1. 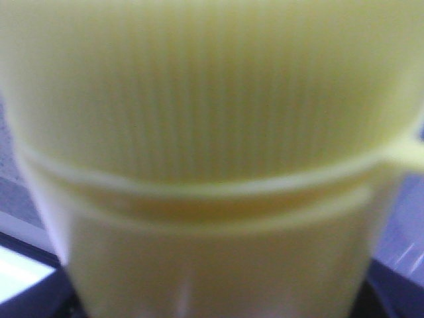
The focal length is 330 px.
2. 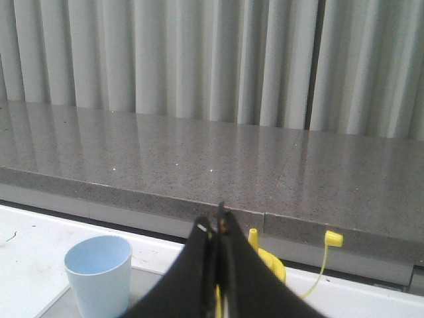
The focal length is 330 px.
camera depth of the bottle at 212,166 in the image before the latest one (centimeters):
15.7
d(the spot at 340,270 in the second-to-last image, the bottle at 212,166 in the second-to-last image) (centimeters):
8.3
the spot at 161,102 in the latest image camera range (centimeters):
128.5
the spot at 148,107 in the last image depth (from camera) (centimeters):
128.1
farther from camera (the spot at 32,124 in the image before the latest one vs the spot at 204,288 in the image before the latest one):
spot at 32,124 in the image before the latest one
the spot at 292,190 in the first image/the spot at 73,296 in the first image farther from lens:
spot at 292,190 in the first image
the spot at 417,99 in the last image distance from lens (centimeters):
98.2
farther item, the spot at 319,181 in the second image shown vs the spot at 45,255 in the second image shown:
spot at 319,181 in the second image shown
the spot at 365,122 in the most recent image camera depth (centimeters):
103.0
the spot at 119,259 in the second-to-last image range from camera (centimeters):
8.4
